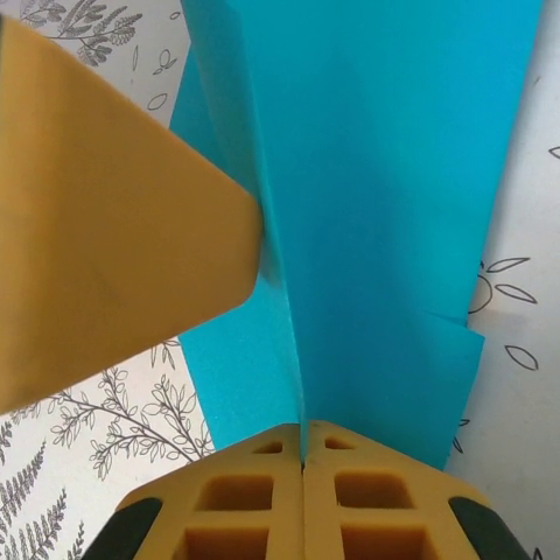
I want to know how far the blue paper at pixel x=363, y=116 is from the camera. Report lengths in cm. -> 9.4 centimetres
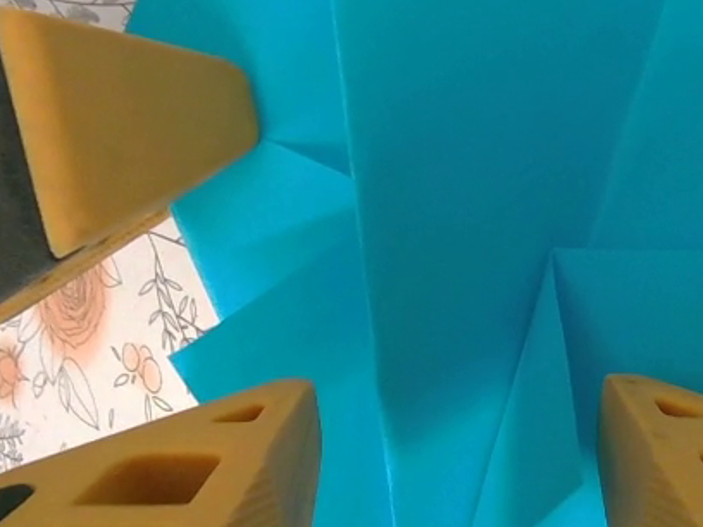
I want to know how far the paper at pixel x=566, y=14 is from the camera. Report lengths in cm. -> 9.6 centimetres
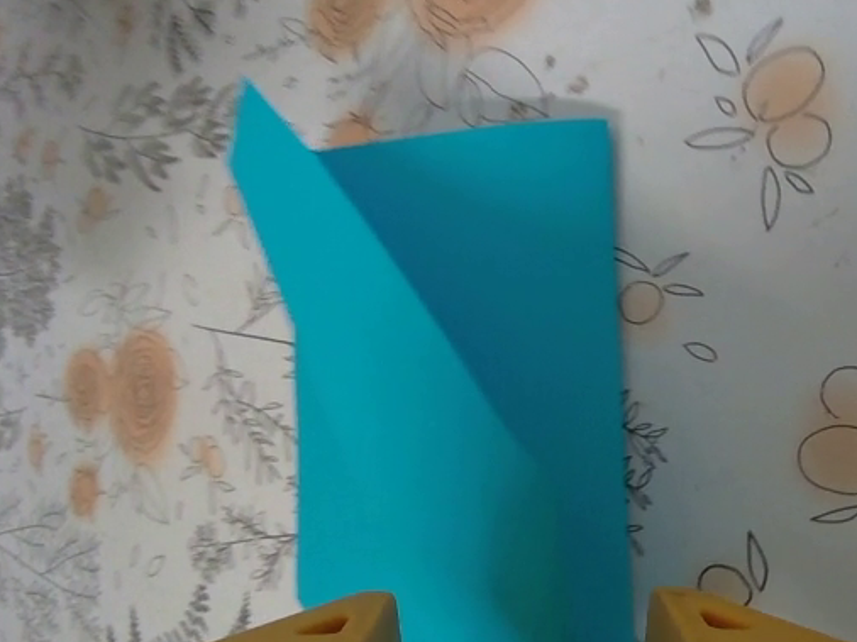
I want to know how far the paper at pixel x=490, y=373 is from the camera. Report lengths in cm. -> 13.5 centimetres
